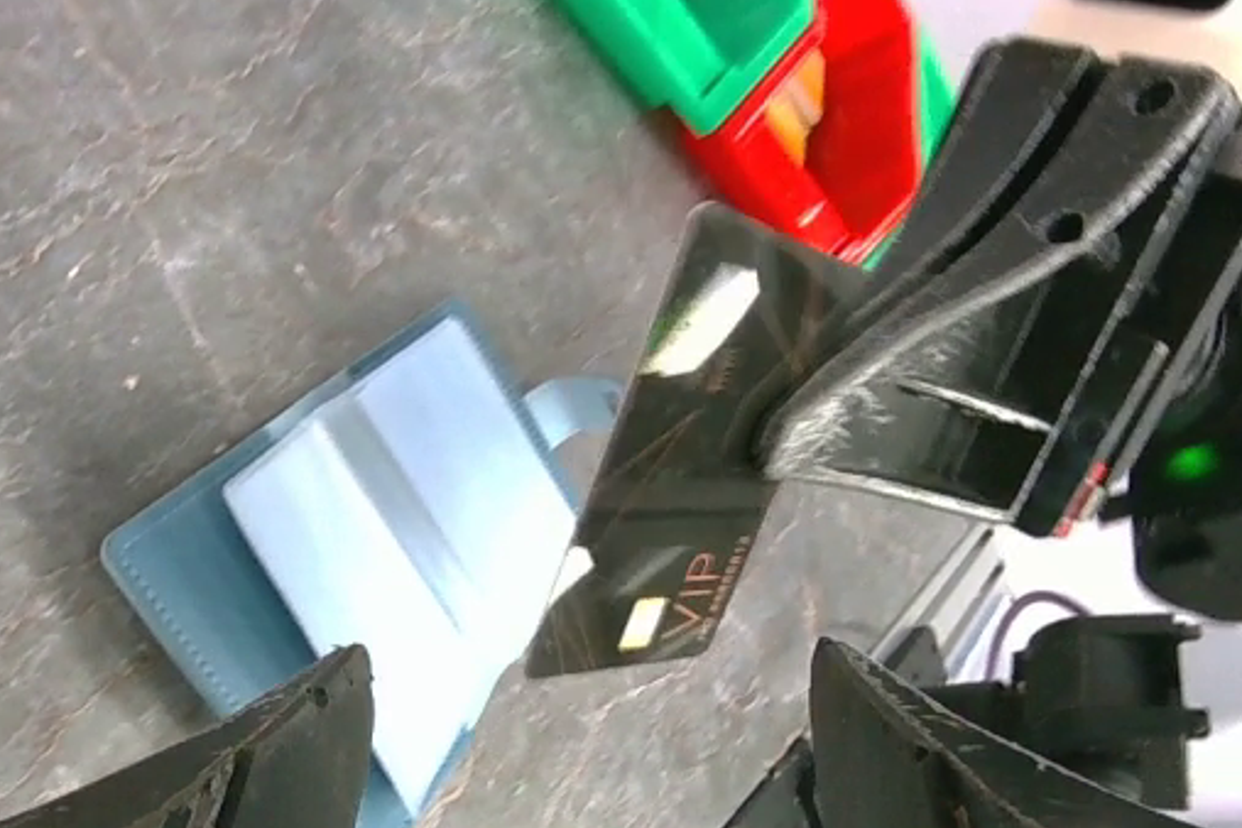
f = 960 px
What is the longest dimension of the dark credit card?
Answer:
roughly 3.2 inches
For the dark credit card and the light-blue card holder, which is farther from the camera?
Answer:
the light-blue card holder
